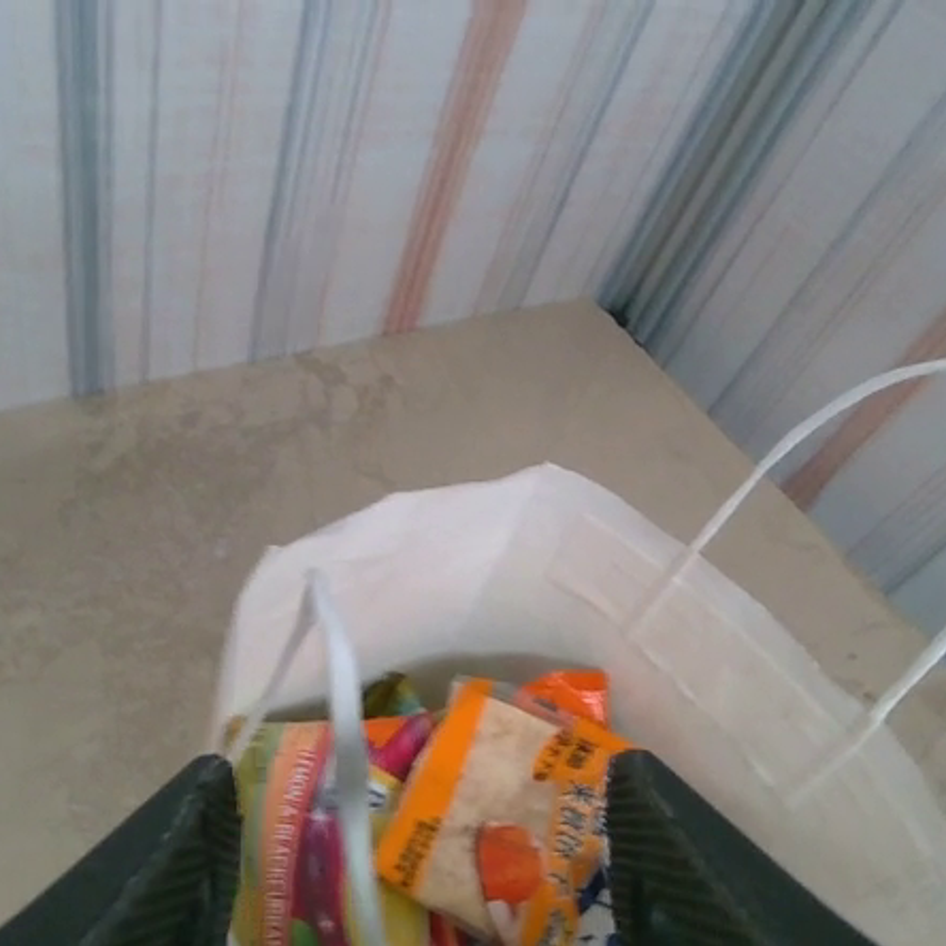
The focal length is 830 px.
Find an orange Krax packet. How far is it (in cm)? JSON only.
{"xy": [493, 840], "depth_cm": 28.2}
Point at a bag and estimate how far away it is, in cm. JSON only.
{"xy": [531, 563], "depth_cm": 32.2}
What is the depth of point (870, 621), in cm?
65.8
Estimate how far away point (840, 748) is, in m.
0.263
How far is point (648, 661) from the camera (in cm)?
31.3
